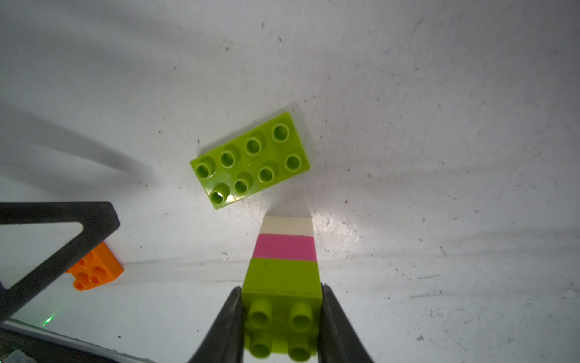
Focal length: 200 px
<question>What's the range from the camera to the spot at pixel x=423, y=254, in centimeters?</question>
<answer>It's roughly 13.1 cm from the lens.</answer>
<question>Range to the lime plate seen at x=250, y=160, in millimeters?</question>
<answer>The depth is 113 mm.</answer>
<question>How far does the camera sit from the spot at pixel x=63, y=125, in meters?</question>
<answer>Its depth is about 0.125 m.</answer>
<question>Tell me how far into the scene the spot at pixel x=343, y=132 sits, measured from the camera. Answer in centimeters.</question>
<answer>I'd say 11.4 cm.</answer>
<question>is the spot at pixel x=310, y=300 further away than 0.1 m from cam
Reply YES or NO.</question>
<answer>NO</answer>
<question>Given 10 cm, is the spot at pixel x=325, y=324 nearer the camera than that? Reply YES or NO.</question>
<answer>YES</answer>
